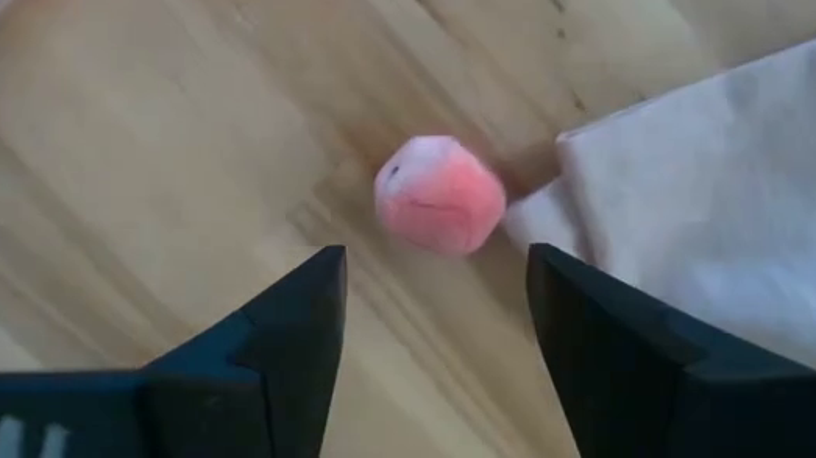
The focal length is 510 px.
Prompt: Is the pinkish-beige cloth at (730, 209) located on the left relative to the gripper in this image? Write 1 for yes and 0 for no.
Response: 0

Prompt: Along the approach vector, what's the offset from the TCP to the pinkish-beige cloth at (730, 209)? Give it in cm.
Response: 2.7 centimetres

